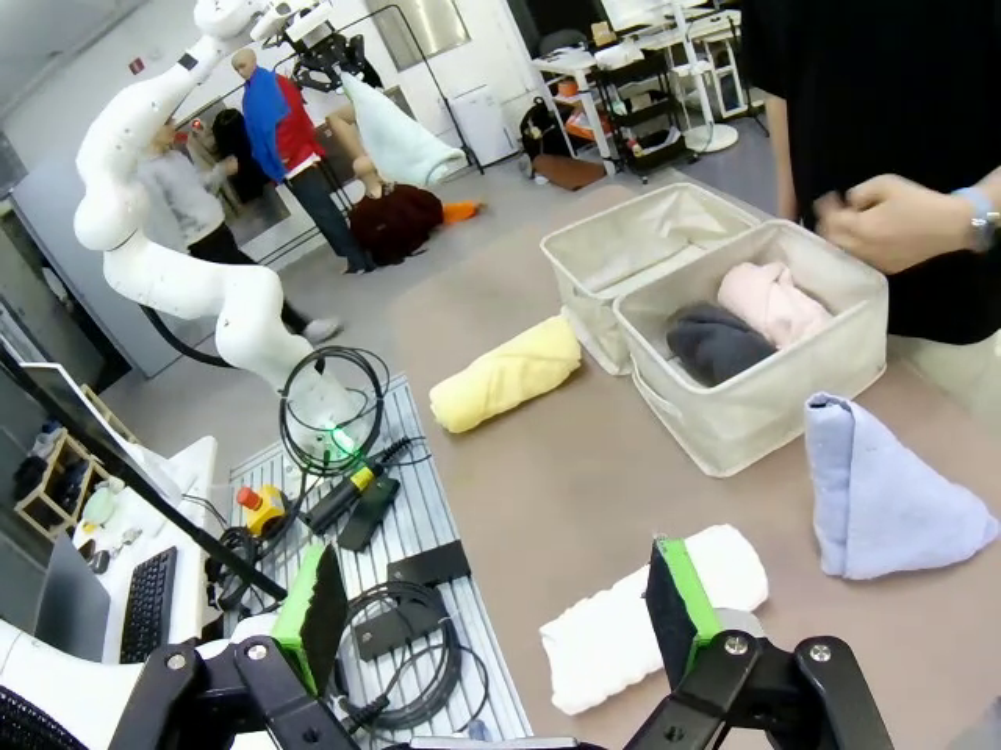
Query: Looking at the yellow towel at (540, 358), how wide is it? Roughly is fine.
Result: Approximately 0.08 m.
